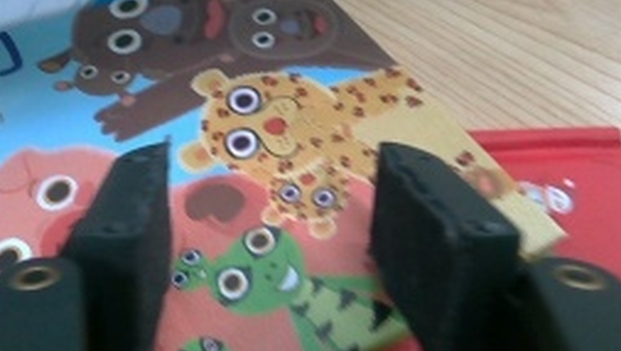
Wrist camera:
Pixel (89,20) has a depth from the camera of 14.9cm.
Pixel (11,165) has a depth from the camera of 12.0cm.
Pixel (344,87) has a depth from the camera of 13.7cm.
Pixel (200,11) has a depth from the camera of 15.2cm.
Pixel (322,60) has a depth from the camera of 14.2cm.
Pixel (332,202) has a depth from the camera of 12.0cm.
